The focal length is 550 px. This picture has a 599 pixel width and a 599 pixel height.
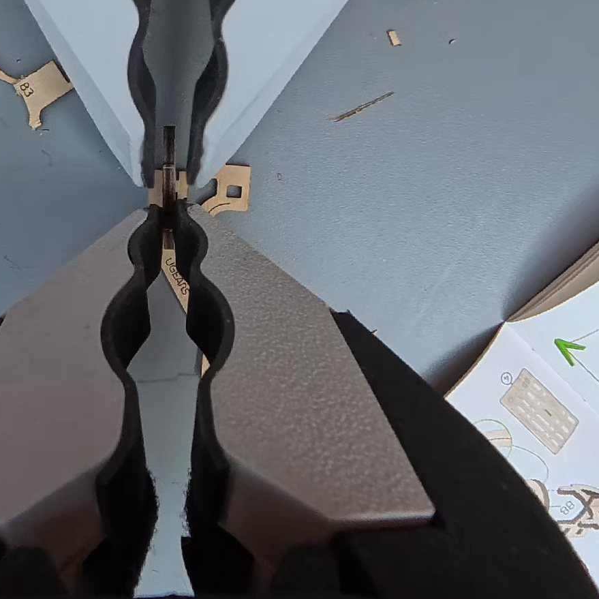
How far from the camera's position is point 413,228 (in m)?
0.171

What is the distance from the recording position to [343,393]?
0.085 metres

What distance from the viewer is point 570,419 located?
188mm

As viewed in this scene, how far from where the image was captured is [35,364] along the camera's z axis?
0.079 meters

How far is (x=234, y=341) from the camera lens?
9.1 cm

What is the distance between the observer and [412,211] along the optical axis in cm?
17.0

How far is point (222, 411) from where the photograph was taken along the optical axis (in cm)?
7.9
